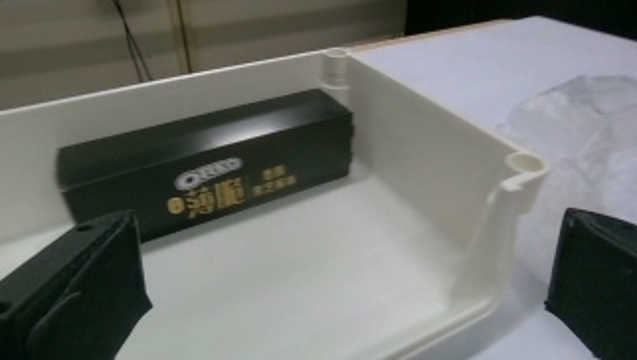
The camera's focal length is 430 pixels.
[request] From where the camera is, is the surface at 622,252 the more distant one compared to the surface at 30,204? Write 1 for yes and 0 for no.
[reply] 0
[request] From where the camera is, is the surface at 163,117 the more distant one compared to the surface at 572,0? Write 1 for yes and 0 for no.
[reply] 0
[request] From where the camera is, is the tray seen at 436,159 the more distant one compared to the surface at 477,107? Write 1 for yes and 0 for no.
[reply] 0
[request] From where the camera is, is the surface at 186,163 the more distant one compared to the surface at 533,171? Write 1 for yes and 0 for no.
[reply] 1
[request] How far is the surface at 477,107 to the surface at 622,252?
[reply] 38.9 centimeters
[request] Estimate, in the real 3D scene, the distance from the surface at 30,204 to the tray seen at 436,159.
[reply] 26.1 centimeters
